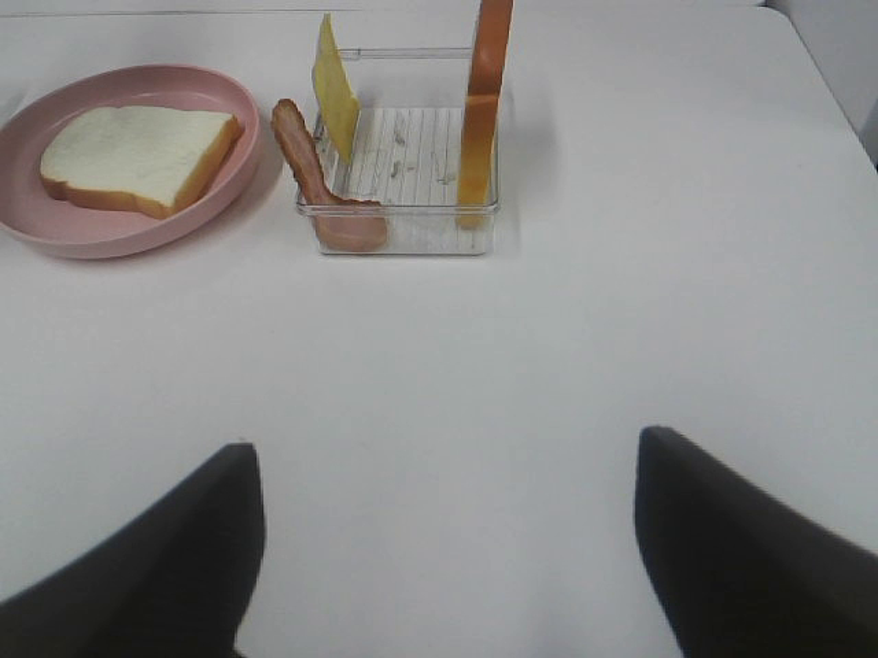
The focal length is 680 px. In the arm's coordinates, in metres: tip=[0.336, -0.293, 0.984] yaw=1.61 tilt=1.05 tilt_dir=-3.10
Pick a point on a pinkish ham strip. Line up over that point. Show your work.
Pinkish ham strip: pixel (305, 163)
Going straight down, the gripper lands: below the image
Gap right in the image ~ -0.080 m
Gap up in the image ~ 0.294 m
Image right, in the arm's axes = (cos(yaw), sin(yaw)) = (cos(1.61), sin(1.61)) = (-0.039, 0.999)
Image up, in the arm's axes = (-sin(yaw), cos(yaw)) = (-0.999, -0.039)
Move = gap right * image right + gap up * image up = -0.080 * (-0.039, 0.999) + 0.294 * (-0.999, -0.039) = (-0.291, -0.091) m
Target = tip + move = (0.336, -0.293) + (-0.291, -0.091) = (0.045, -0.384) m
Distance to move = sqrt((-0.291)**2 + (-0.091)**2) = 0.305 m
Already lined up (within 0.02 m)? 0.305 >= 0.02, so no
